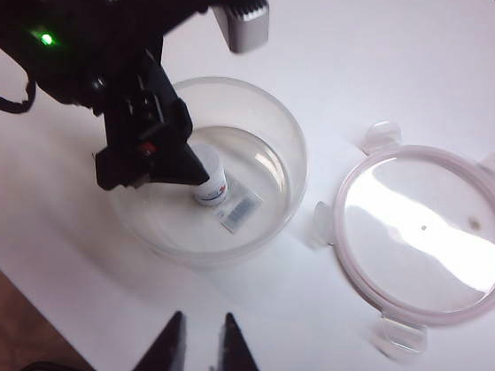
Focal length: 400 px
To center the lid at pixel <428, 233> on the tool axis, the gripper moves 0.167 metres right and 0.156 metres down.
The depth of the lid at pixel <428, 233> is 0.348 metres.
